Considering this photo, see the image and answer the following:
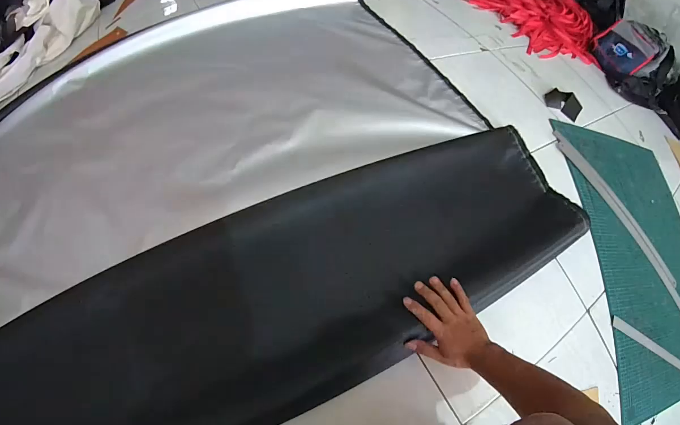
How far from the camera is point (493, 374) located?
1.463 ft

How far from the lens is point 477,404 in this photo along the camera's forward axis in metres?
0.519

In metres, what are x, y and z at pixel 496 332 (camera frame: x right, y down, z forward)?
(0.303, 0.226, 0.597)

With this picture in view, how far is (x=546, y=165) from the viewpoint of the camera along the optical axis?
78.9 cm

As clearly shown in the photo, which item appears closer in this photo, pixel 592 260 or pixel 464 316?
pixel 464 316

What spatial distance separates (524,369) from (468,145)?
1.748ft

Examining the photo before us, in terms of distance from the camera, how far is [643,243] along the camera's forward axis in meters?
0.745

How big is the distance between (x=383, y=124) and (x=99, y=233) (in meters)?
0.676

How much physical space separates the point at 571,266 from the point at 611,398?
13.23 inches

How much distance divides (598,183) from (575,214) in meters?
0.278

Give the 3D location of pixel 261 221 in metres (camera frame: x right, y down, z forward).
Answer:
(-0.144, 0.015, 0.632)

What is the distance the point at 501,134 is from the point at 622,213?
45.0cm

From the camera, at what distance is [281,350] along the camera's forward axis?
530 millimetres

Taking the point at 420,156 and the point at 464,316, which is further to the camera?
the point at 420,156

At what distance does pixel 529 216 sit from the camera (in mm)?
659

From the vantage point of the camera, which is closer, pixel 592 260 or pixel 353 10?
pixel 592 260

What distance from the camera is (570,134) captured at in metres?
0.894

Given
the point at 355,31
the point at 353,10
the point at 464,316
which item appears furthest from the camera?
the point at 353,10

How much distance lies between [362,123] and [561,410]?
688mm

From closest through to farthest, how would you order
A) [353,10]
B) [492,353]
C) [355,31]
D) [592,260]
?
[492,353] < [592,260] < [355,31] < [353,10]

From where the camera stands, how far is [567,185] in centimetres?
76.9

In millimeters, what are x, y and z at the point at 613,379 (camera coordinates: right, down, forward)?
(635, 362, 547)

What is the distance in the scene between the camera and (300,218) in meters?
0.626
